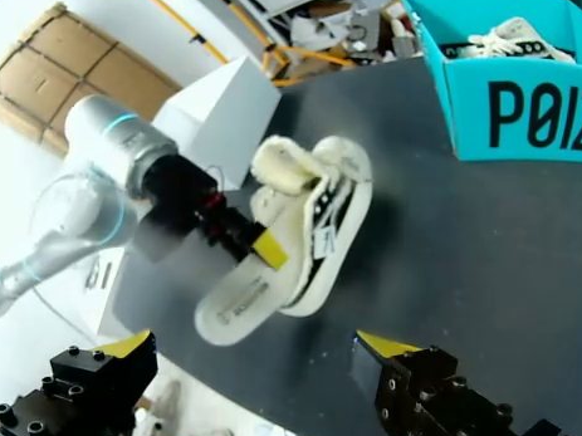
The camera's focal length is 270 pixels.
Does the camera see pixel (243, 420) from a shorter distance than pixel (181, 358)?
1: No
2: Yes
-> 1: No
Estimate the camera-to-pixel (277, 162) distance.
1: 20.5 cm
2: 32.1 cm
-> 2: 32.1 cm
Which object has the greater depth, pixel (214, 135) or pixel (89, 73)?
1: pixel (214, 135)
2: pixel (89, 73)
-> 2: pixel (89, 73)
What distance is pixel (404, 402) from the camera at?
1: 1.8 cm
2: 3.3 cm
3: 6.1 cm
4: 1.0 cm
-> 3: 6.1 cm
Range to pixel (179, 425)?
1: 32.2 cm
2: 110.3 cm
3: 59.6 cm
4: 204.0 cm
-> 2: 110.3 cm
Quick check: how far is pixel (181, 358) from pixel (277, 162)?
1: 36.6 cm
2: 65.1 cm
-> 1: 36.6 cm
